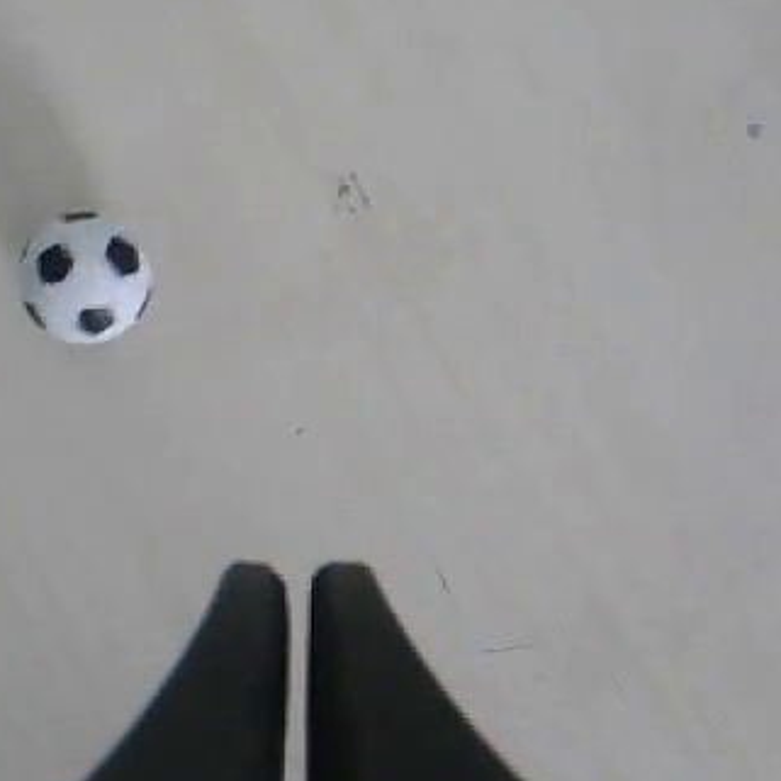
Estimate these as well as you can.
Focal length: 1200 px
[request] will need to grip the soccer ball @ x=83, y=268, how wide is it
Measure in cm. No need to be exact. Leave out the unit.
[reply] 4
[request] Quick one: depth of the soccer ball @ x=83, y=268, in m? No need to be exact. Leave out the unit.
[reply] 0.34
